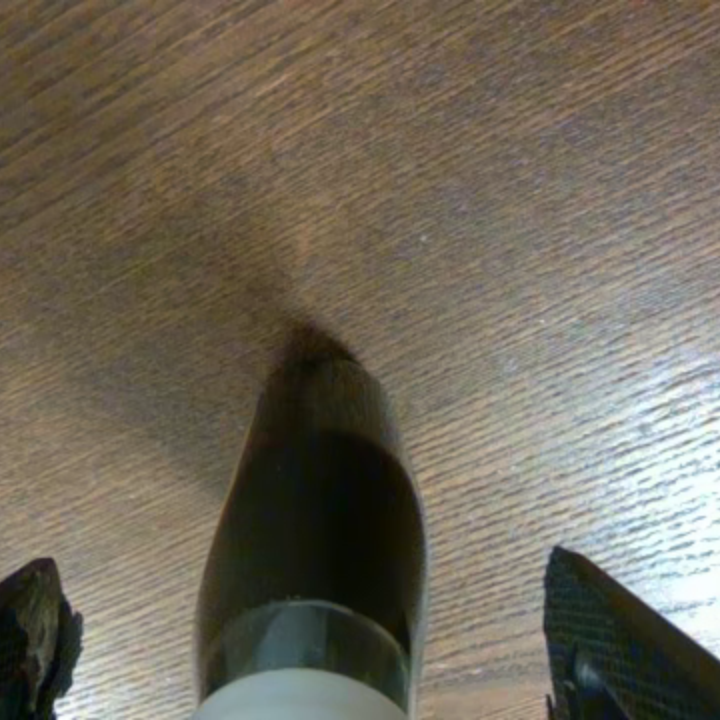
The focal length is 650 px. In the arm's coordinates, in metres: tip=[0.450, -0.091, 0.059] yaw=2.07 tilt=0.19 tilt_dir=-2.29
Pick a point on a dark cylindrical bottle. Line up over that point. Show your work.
Dark cylindrical bottle: pixel (331, 641)
Where the gripper would land: (296, 432)
Offset right in the image ≈ 0.007 m
Offset up in the image ≈ 0.011 m, ignoring height (the point only appears below the landing spot because of the viewpoint)
Image right, in the arm's axes = (cos(yaw), sin(yaw)) = (cos(2.07), sin(2.07)) = (-0.479, 0.878)
Image up, in the arm's axes = (-sin(yaw), cos(yaw)) = (-0.878, -0.479)
Move = offset right * image right + offset up * image up = 0.007 * (-0.479, 0.878) + 0.011 * (-0.878, -0.479) = (-0.013, 0.001) m
Goal = tip + move = (0.450, -0.091) + (-0.013, 0.001) = (0.437, -0.090) m
Length of the move = sqrt((-0.013)^2 + 0.001^2) = 0.013 m
Lined up already (within 0.02 m)? 0.013 < 0.02, so yes
